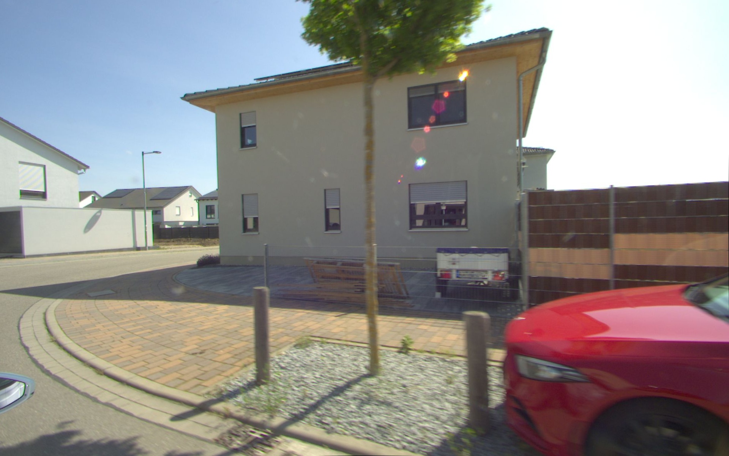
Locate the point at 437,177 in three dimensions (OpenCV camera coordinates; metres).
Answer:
(2.08, -1.58, 10.69)

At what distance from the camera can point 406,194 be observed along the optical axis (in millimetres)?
11039

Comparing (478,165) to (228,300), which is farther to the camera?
(478,165)

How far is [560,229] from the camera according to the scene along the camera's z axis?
5323 millimetres

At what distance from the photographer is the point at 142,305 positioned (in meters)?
7.36

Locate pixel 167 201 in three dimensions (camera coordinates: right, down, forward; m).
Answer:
(-32.03, -5.21, 60.46)

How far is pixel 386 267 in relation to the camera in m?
6.62

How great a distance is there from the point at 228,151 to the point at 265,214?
2.69 m

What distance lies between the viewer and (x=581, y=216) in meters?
5.19

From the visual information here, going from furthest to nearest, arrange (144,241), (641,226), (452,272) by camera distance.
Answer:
(144,241), (452,272), (641,226)

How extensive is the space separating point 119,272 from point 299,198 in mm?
7500

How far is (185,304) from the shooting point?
727 centimetres

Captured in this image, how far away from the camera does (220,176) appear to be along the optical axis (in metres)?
13.4

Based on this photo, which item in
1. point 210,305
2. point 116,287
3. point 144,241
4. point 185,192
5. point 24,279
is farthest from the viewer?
point 185,192

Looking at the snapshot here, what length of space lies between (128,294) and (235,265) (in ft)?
14.1

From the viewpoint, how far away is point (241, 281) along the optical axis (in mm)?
9761

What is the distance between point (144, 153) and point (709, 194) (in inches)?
1131

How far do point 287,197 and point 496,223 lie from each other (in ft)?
21.9

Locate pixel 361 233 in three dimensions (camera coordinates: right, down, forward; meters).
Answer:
(-0.12, -0.06, 11.56)

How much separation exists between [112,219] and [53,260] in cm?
662

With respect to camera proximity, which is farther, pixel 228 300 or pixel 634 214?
pixel 228 300

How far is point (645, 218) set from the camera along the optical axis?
4860 mm

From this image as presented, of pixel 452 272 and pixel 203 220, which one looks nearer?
pixel 452 272
